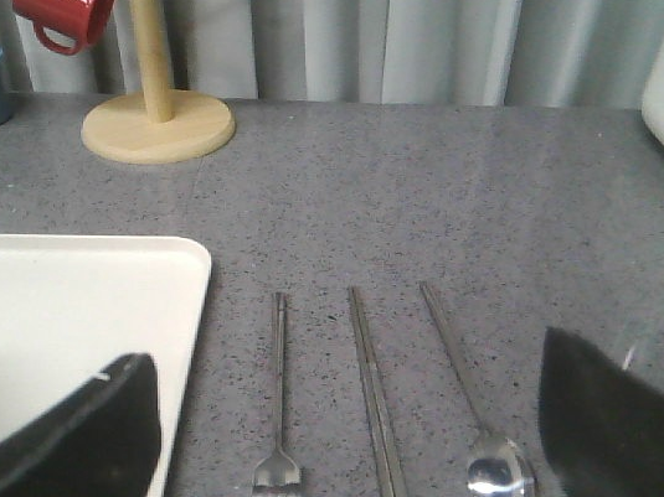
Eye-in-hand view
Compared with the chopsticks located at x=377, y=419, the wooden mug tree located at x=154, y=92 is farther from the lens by 10 inches.
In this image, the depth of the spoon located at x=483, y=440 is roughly 14 inches.
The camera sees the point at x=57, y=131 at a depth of 24 inches.
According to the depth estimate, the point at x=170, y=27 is 26 inches from the camera.
